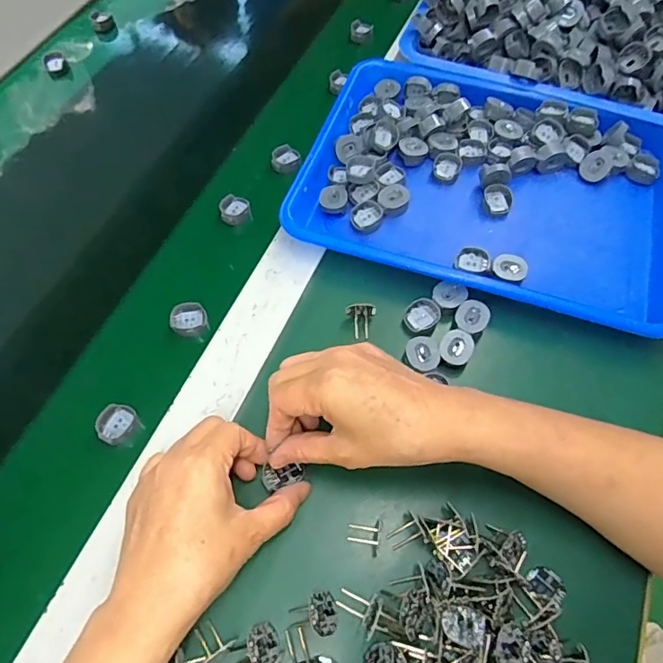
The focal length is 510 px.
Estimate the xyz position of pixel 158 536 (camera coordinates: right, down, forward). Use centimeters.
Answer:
(-9.4, 11.1, 27.5)

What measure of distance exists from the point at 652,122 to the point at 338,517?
460mm

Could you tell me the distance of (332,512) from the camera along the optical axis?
34.7cm

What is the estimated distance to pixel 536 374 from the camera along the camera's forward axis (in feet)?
1.315

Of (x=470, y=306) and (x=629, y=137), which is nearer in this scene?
(x=470, y=306)

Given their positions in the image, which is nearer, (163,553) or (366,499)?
(163,553)

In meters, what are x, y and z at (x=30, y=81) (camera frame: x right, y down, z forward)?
(-0.392, -0.326, 0.663)

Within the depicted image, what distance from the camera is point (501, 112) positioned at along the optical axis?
1.645 ft

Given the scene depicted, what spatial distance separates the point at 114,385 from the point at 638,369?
418 millimetres

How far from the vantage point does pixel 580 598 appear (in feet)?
1.070

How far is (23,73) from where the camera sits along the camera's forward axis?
648mm

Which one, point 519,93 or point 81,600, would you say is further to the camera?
point 519,93

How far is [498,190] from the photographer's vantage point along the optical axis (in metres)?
0.460

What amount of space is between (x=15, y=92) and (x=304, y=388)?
619 mm

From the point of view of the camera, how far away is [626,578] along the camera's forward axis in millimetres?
325

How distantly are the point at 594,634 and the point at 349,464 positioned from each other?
0.611 ft

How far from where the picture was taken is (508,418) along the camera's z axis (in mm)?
303

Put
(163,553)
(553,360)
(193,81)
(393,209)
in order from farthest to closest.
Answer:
(193,81) → (393,209) → (553,360) → (163,553)

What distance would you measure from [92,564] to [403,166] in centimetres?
40.7

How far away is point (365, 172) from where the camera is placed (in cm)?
45.1

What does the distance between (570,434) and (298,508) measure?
0.587 ft

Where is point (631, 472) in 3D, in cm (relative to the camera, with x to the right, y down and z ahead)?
(17.4, 8.2, 29.6)

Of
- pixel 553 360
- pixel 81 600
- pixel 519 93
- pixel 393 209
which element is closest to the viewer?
pixel 81 600
